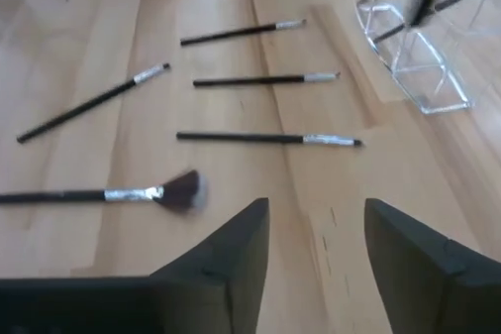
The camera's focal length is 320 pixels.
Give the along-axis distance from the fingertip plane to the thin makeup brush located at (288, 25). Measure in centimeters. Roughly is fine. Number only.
29
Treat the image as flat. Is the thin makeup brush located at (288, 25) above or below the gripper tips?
above
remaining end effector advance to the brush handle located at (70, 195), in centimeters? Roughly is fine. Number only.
11
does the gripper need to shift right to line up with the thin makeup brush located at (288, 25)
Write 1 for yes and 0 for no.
0
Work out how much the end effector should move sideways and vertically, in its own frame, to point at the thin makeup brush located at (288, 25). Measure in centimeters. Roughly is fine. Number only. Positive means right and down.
(-1, -7)
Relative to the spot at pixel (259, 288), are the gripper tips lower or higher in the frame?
higher
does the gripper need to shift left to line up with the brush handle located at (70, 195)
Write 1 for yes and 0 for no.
1
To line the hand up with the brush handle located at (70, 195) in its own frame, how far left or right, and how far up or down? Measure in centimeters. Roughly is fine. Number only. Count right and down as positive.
(-17, 5)
